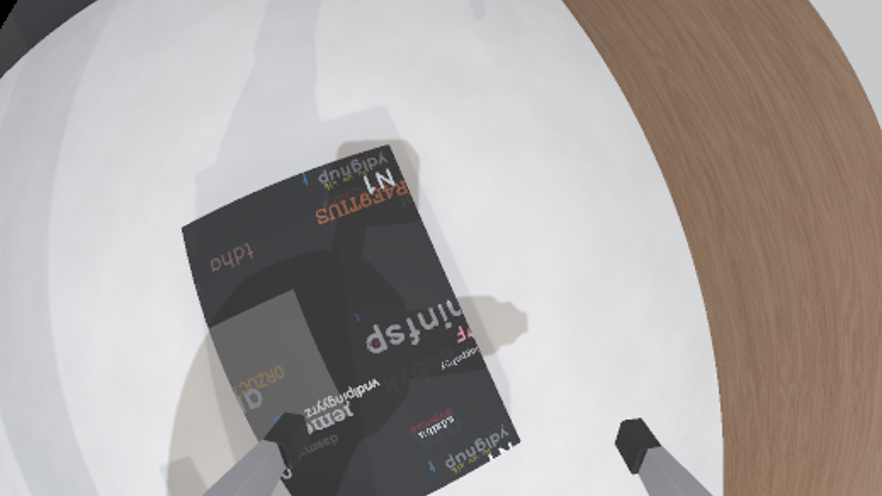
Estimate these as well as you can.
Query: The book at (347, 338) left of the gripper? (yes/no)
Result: Yes
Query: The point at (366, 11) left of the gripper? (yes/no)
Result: Yes
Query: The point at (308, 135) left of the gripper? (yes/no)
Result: Yes
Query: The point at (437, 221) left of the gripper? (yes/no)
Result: Yes
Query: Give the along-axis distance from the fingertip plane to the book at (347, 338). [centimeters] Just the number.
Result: 6.1
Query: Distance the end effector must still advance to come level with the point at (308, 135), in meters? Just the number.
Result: 0.107
